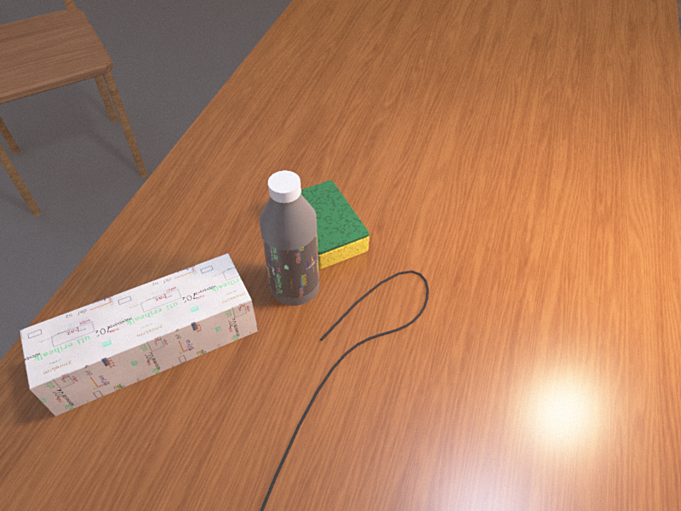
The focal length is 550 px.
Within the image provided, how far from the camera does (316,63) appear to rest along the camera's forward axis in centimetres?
94.1

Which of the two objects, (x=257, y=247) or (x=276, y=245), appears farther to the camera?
(x=257, y=247)

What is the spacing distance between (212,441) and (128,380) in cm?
10.9

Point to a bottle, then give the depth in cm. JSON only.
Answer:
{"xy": [289, 241], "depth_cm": 54.1}

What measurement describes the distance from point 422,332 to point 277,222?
202 mm

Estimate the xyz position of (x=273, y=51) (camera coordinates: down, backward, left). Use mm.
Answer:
(-354, -964, 116)

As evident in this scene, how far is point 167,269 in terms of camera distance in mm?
659

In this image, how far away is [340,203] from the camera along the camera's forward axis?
2.240 ft

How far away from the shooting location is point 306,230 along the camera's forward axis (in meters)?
0.543

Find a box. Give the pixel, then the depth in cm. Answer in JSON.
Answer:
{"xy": [136, 334], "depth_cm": 53.2}

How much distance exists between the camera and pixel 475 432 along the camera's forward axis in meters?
0.534

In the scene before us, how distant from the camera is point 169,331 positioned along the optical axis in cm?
53.4

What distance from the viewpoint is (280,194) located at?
51.1 centimetres

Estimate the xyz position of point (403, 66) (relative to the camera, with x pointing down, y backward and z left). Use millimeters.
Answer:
(-318, -935, -105)

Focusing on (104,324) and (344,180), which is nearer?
(104,324)

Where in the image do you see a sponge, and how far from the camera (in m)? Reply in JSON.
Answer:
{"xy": [335, 225], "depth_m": 0.659}

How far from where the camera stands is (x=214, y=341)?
0.581 m

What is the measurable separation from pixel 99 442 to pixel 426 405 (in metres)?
0.318

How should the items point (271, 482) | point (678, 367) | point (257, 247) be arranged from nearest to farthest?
point (271, 482) < point (678, 367) < point (257, 247)

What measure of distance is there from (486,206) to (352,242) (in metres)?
0.200
